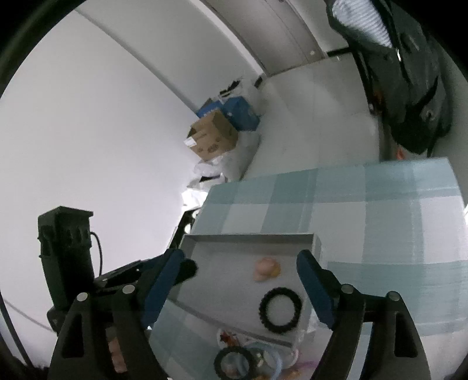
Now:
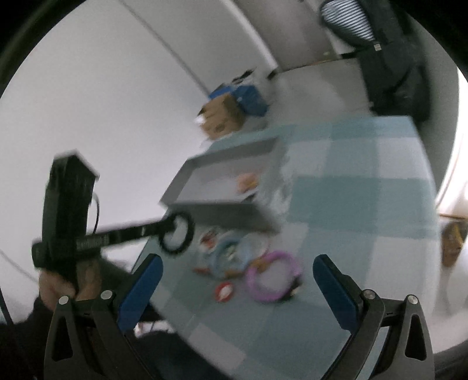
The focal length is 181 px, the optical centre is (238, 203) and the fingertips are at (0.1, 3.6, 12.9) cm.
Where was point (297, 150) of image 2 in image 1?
[325, 217]
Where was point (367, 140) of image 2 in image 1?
[408, 202]
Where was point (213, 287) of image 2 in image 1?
out of view
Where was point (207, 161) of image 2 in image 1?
[212, 239]
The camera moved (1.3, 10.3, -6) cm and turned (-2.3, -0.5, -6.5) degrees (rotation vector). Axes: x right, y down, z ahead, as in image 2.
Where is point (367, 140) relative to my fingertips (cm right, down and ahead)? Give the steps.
Same point in image 1: (408, 202)
Lens distortion: too large to triangulate
Depth ≈ 19.1 cm
Right of the camera ≈ 17.7 cm
Down from the camera ≈ -8.6 cm
Offset = (right, down, depth) - fingertips = (17.7, -8.6, 19.1) - (0.1, 3.6, 12.9) = (17.6, -12.2, 6.2) cm
Is that point where the fingertips would close? no
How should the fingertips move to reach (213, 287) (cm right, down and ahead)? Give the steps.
Same point in image 1: out of view, so can't triangulate
Depth ≈ 19.5 cm
Right of the camera ≈ -3.0 cm
Down from the camera ≈ 9.9 cm
Offset = (right, down, depth) - fingertips = (-3.0, 9.9, 19.5) - (0.1, 3.6, 12.9) = (-3.1, 6.3, 6.6) cm
Is that point where the fingertips would close? no
